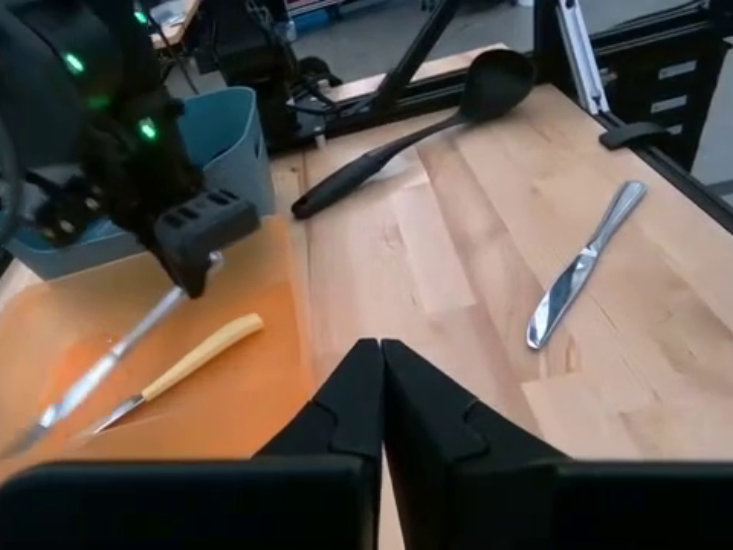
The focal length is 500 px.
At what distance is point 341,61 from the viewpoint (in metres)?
3.031

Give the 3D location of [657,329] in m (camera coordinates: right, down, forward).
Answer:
(0.196, 0.037, 0.345)

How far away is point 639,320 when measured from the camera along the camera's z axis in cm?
35.4

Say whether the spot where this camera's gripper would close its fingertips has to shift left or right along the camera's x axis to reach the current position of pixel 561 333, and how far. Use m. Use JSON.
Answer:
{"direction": "right", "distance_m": 0.134}

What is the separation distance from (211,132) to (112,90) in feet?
0.998

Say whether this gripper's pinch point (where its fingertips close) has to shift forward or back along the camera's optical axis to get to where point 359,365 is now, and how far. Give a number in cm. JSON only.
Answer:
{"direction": "back", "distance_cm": 2.0}

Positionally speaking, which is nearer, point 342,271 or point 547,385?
point 547,385

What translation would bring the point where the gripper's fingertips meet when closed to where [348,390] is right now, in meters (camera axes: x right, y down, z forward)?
(-0.006, -0.002, -0.031)

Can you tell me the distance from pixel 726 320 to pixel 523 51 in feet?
1.550

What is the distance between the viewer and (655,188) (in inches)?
18.01

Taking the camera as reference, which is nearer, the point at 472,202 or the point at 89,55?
the point at 89,55

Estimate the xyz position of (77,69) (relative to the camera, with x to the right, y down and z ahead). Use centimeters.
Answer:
(-13.3, -9.5, 21.9)

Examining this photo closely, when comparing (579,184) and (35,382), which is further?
(579,184)

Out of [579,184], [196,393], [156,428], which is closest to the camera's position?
[156,428]

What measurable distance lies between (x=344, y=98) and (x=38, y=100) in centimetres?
56.7

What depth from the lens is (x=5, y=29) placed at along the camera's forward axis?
18.7 cm

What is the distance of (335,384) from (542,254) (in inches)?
14.76

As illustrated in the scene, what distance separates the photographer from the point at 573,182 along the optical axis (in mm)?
489

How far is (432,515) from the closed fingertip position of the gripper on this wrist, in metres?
0.045

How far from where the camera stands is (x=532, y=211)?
0.469 meters

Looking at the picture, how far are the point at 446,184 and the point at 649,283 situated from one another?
22.4 cm

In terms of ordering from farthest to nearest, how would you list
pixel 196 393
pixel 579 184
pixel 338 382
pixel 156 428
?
1. pixel 579 184
2. pixel 196 393
3. pixel 156 428
4. pixel 338 382

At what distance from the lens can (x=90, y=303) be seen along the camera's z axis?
0.442m

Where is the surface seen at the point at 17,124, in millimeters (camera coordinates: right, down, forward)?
(-160, -69, 215)

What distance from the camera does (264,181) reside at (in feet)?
1.665

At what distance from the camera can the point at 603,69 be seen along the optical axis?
25.99 inches

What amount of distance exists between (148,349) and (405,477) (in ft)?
1.305
